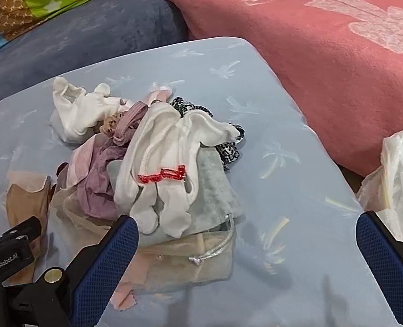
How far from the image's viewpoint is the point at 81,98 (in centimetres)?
28.9

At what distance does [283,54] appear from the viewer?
1.401ft

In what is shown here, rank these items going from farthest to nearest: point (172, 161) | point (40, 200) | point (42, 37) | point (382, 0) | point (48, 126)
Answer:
point (42, 37)
point (382, 0)
point (48, 126)
point (40, 200)
point (172, 161)

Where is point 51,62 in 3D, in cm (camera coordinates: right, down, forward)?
(-37.7, -23.2, 55.1)

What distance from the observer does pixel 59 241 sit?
0.23 m

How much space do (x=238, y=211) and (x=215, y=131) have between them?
6.8cm

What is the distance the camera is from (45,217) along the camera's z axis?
9.73 inches

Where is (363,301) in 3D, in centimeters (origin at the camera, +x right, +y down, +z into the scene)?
(11.8, 11.0, 15.9)

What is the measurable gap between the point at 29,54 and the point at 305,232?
2.498 feet

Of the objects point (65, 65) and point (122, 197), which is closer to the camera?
point (122, 197)

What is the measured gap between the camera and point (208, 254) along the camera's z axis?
187 millimetres

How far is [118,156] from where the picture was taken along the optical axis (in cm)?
21.1

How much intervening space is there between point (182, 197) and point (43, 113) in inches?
12.70

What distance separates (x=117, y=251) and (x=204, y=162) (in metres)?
0.14

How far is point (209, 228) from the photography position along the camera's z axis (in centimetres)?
19.9

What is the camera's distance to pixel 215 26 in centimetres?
54.7

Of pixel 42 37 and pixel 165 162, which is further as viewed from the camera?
pixel 42 37

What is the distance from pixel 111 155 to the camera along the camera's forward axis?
0.693ft

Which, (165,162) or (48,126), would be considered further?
(48,126)

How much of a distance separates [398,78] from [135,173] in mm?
348

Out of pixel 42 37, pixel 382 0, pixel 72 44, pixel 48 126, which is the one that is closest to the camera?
pixel 48 126

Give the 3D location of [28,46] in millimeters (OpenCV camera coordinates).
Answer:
(-546, -333, 638)

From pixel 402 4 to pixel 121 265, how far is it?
728 mm
